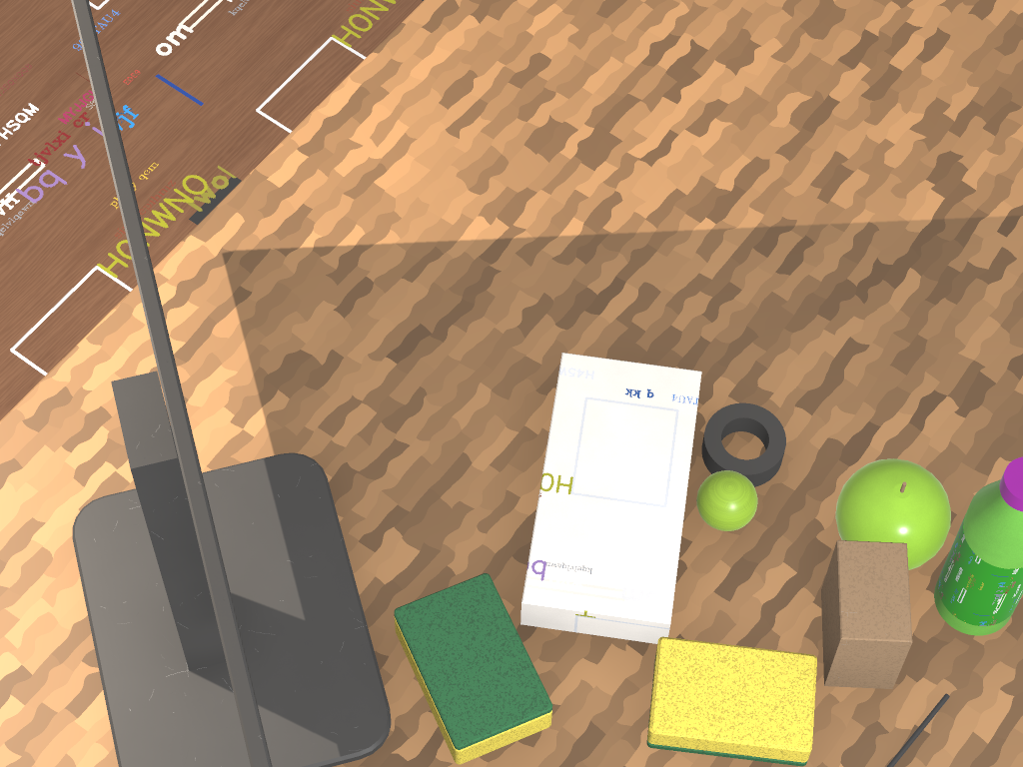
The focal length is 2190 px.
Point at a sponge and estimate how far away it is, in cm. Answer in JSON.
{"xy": [473, 668], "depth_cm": 135.7}
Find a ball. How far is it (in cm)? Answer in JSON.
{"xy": [726, 500], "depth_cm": 141.2}
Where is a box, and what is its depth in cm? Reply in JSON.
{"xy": [611, 499], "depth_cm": 141.5}
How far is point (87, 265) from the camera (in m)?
2.32
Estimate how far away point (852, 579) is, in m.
1.34
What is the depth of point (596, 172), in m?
1.59
